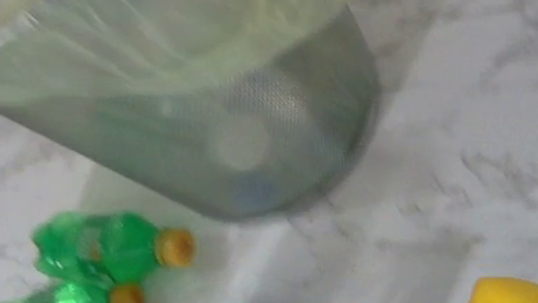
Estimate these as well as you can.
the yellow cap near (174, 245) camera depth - 42.7 centimeters
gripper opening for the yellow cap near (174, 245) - 3.0 centimeters
